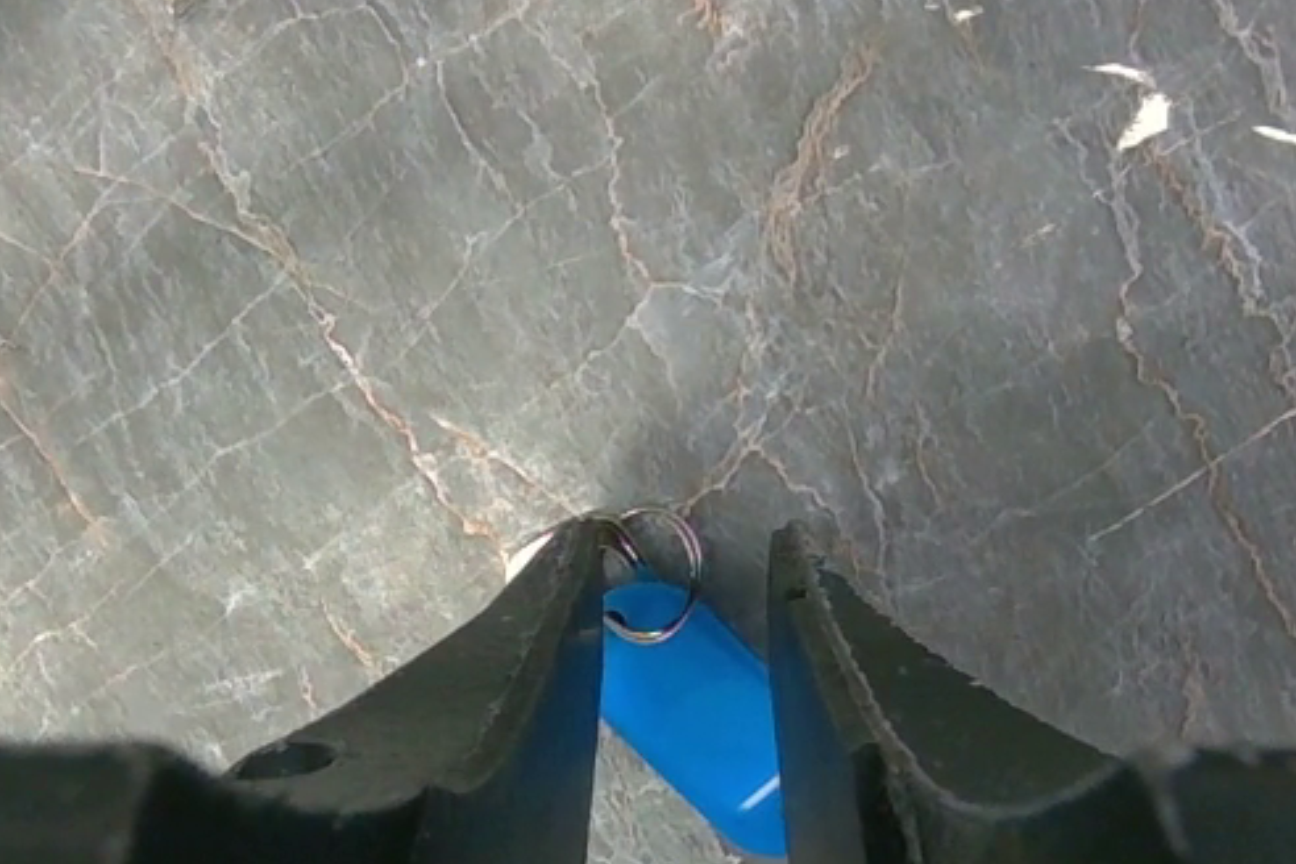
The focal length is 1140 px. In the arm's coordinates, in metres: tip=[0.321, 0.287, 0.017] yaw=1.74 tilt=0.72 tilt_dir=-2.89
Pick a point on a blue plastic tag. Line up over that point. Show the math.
Blue plastic tag: pixel (680, 686)
Spot straight below the gripper: (688, 524)
Offset right in the image: about -0.001 m
Offset up in the image: about -0.022 m
Image right, in the arm's axes = (cos(yaw), sin(yaw)) = (cos(1.74), sin(1.74)) = (-0.168, 0.986)
Image up, in the arm's axes = (-sin(yaw), cos(yaw)) = (-0.986, -0.168)
Move = offset right * image right + offset up * image up = -0.001 * (-0.168, 0.986) + (-0.022) * (-0.986, -0.168) = (0.022, 0.003) m
Goal = tip + move = (0.321, 0.287) + (0.022, 0.003) = (0.343, 0.290) m
Length of the move = sqrt(0.022^2 + 0.003^2) = 0.022 m
Lined up before the move (within 0.02 m)? 0.022 >= 0.02, so no
